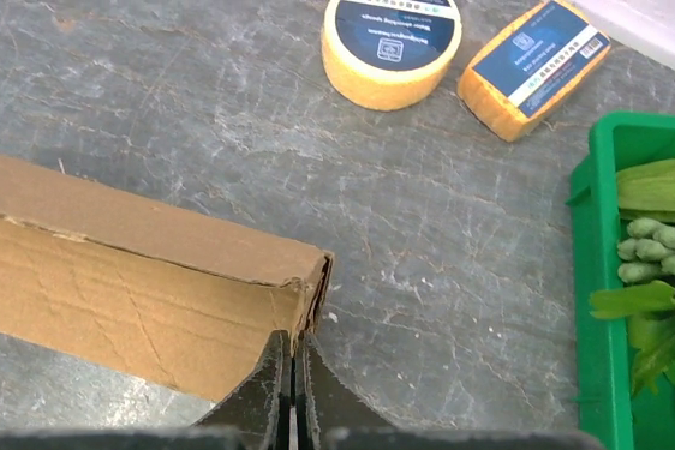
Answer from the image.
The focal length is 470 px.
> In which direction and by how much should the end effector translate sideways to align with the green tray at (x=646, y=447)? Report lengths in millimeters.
right 244 mm
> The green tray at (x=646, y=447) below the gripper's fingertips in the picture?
yes
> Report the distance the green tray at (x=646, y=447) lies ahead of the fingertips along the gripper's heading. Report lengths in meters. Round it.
~0.03 m
